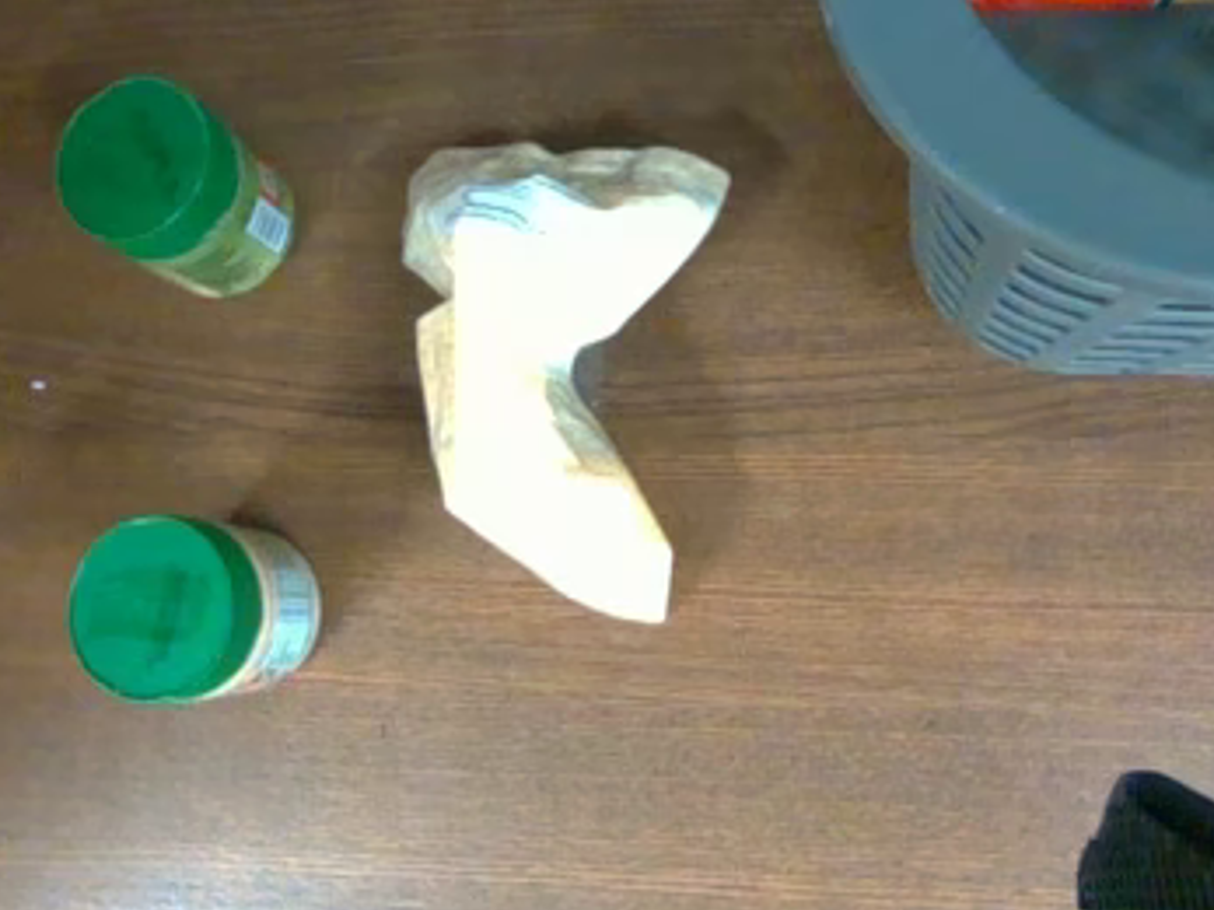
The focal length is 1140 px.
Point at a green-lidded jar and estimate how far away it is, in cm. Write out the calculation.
Position in the image: (173, 194)
Opposite edges: (84, 109), (261, 278)
Apparent size = sqrt((261 - 84)^2 + (278 - 109)^2) = 245 px
Real size ≈ 9.4 cm
Depth = focal length * real size / apparent size = 1140 * 9.4 / 245 = 43.7 cm
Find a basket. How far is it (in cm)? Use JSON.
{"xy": [1159, 236], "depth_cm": 17.3}
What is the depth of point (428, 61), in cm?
49.9
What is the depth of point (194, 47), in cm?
52.8
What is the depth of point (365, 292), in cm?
48.9
